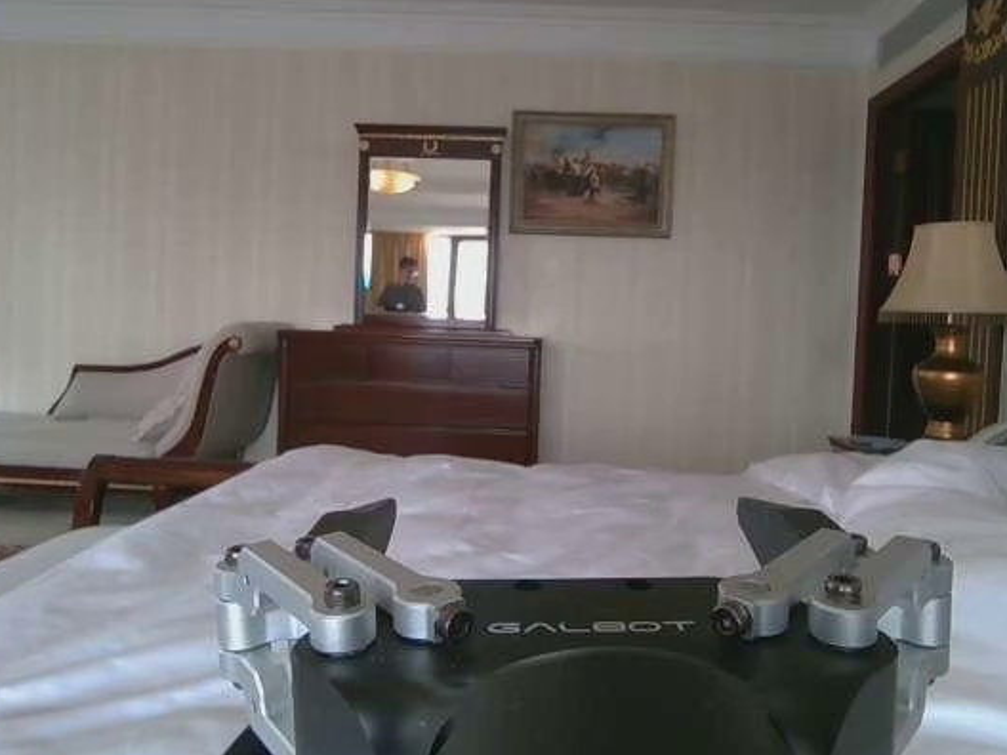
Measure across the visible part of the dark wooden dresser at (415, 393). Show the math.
Real size ≈ 112.9 cm
Edge pixels: (280, 387), (539, 400)
Apparent size = √((539 - 280)² + (400 - 387)²) = 259 px
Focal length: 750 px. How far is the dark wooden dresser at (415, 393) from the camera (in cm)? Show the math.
Depth = focal length · real size / apparent size = 750 · 112.9 / 259 = 326.9 cm
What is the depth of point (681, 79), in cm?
368.3
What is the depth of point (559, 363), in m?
3.73
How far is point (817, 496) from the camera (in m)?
1.44
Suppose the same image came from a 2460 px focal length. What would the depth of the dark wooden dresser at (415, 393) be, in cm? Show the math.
Depth = focal length · real size / apparent size = 2460 · 112.9 / 259 = 1072.3 cm
